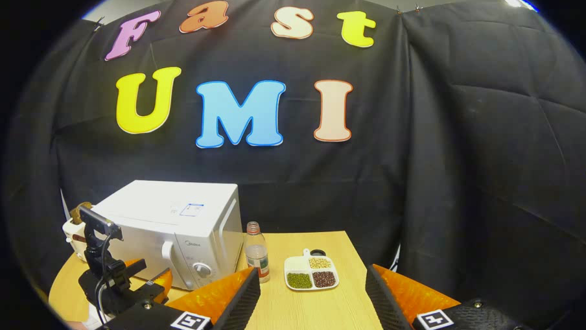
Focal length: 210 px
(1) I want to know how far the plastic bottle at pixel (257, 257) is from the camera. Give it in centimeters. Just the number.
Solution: 48.6
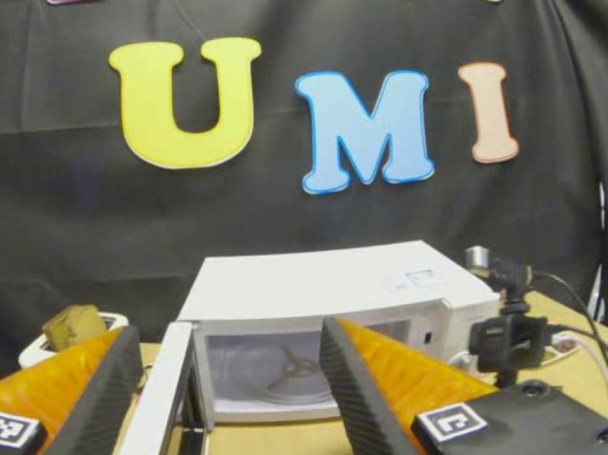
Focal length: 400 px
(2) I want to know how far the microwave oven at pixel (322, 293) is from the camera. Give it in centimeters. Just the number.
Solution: 56.4
